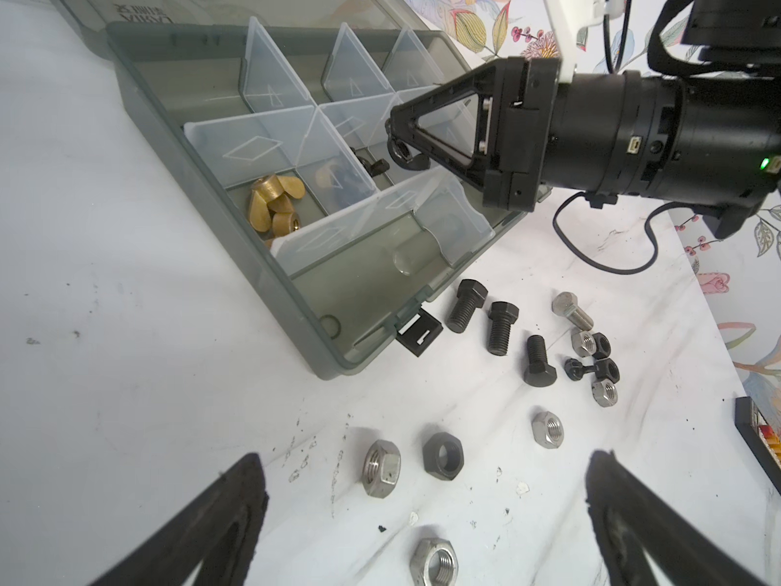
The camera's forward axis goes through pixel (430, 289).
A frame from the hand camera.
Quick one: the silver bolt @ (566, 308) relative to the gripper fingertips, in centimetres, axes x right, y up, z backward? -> (14.6, 2.7, -24.7)
